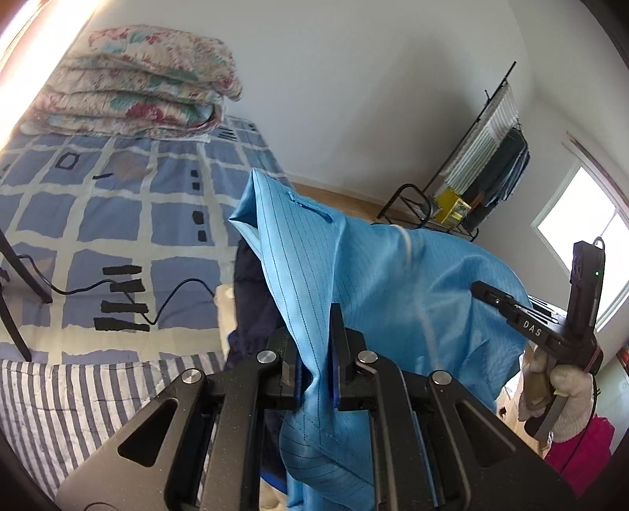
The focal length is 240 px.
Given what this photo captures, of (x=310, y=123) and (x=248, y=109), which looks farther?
(x=310, y=123)

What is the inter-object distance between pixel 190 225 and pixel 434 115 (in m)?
1.788

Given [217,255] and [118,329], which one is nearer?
[118,329]

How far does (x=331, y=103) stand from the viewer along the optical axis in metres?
1.160

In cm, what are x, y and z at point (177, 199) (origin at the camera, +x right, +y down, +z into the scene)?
(-29.7, -11.1, 46.0)

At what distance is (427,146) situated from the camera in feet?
5.413

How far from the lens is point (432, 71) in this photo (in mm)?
1145

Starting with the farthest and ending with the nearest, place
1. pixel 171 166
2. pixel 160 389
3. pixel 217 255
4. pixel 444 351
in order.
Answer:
pixel 171 166, pixel 217 255, pixel 160 389, pixel 444 351

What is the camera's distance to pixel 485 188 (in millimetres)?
1697

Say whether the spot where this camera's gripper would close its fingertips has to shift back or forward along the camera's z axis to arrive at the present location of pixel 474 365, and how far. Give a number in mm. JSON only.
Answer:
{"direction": "forward", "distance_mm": 27}

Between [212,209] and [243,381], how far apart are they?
1.601 feet

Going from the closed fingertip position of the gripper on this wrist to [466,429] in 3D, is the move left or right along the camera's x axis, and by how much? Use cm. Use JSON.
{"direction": "right", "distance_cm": 4.5}

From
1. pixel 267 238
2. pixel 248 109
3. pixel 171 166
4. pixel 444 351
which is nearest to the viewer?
pixel 267 238

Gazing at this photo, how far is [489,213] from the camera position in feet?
6.504

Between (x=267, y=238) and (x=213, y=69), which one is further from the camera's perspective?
(x=213, y=69)

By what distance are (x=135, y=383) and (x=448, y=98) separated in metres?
2.107

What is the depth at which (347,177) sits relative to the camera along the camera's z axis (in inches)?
63.06

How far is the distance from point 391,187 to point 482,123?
3.063ft

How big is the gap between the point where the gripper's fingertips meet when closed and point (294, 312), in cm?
3.7

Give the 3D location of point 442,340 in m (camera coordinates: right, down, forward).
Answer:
(0.100, 0.071, 0.162)

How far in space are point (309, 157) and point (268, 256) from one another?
54.41 inches

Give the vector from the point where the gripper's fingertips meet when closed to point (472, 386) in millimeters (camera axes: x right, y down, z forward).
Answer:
(132, 78, 17)

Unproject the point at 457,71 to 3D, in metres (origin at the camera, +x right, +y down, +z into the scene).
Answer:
(1.038, -1.296, 1.168)

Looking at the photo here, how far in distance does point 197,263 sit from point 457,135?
2.173 metres

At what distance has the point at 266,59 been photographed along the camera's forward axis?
849 mm

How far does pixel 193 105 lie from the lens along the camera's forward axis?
56.9cm

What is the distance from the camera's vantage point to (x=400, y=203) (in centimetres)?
193.9
